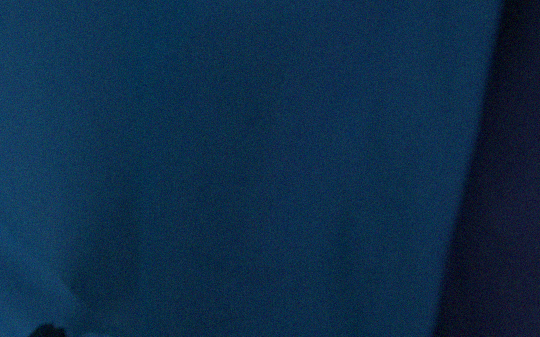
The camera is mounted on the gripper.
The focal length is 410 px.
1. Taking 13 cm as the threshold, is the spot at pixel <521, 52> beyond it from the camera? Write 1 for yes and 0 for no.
0
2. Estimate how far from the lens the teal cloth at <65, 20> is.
Close to 8.0 cm.
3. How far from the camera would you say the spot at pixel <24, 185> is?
The spot at pixel <24, 185> sits about 9.3 cm away.
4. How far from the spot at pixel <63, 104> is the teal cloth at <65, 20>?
My estimate is 1.8 cm.
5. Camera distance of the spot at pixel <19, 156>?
9.0 cm from the camera.
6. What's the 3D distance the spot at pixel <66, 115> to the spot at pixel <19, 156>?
The distance is about 1.7 cm.
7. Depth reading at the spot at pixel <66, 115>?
Roughly 8.6 cm from the viewpoint.
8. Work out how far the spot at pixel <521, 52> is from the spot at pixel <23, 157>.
Close to 10.6 cm.
